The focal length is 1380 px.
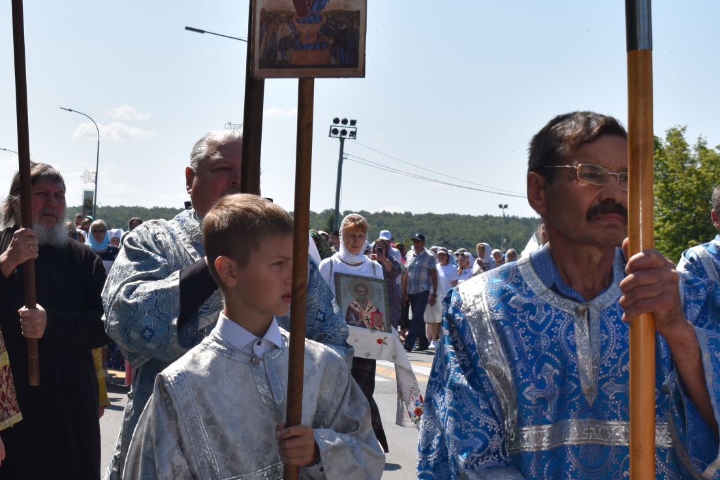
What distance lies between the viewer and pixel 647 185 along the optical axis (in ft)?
8.34

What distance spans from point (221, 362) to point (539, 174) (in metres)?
0.88

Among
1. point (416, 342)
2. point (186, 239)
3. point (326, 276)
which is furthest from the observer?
point (416, 342)

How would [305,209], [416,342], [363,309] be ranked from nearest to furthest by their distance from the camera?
1. [305,209]
2. [363,309]
3. [416,342]

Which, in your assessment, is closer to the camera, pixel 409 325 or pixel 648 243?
pixel 648 243

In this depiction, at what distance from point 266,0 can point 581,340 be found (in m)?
1.03

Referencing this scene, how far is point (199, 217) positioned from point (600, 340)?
1.59 meters

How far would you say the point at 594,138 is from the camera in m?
3.02

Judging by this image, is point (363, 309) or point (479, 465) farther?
point (363, 309)

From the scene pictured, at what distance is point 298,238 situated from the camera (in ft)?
10.3

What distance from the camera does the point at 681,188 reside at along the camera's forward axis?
231 feet

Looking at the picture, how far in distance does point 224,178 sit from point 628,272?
1.74 m

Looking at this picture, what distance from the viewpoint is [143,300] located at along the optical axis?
3.89 meters

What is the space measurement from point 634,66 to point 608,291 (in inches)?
25.7

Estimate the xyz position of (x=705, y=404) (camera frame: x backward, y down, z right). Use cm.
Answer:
(-291, 34, 72)

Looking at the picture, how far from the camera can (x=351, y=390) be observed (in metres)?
3.46

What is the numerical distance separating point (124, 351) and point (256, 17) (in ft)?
4.53

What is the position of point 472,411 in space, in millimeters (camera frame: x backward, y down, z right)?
(-2964, 367, 240)

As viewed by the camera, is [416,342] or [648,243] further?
[416,342]

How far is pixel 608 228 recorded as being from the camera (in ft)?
9.88

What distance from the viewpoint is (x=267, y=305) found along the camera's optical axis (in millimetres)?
3399

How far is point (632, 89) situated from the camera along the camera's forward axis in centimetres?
257

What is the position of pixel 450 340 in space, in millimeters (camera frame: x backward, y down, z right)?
(-3090, 224, 202)
